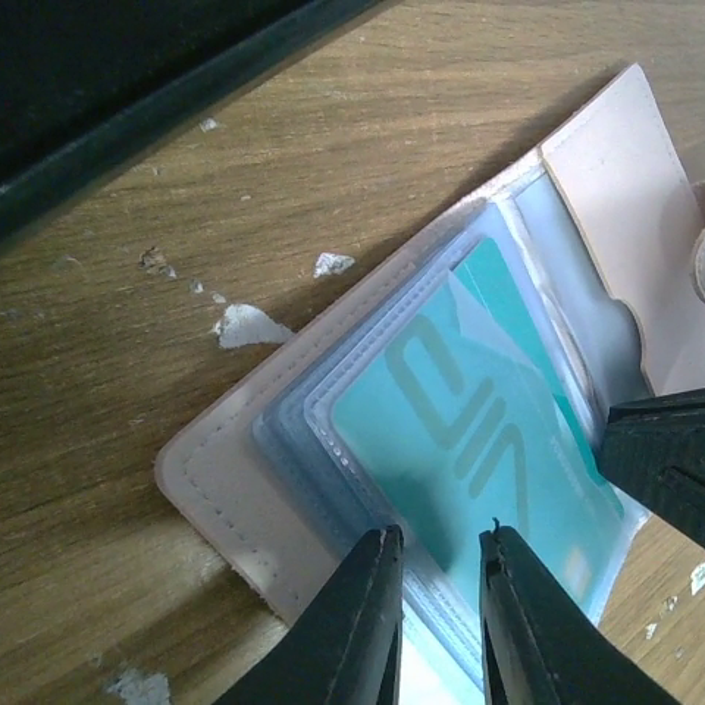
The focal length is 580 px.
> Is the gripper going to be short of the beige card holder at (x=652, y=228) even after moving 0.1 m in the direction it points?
No.
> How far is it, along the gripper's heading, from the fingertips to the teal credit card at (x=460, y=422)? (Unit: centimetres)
Around 1.8 cm.
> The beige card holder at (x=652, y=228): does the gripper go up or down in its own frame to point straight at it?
Up.
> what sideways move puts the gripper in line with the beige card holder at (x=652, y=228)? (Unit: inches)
Right 2.3 in.
